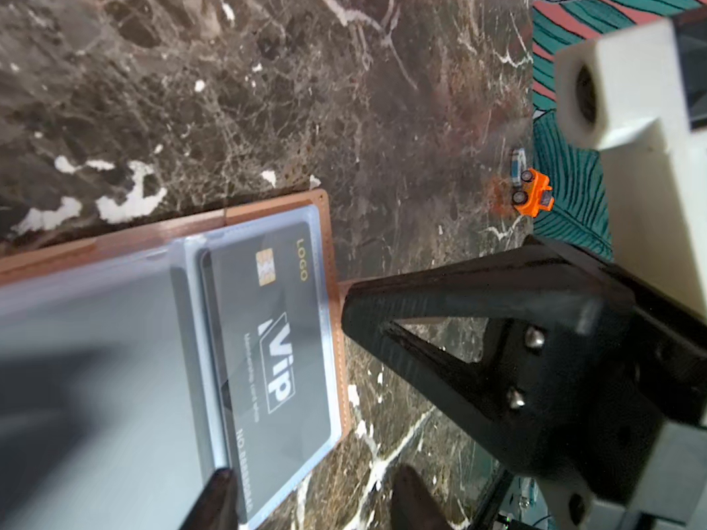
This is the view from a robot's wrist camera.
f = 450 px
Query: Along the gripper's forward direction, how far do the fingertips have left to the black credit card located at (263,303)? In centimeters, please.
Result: 6.7 cm
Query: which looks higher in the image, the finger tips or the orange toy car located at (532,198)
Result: the orange toy car located at (532,198)
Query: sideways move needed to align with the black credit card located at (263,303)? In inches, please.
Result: 0.7 in left
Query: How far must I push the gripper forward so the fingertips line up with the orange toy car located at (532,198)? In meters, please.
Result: 0.371 m
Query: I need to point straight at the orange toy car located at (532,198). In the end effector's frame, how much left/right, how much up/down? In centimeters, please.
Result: 23.1 cm right and 8.8 cm down
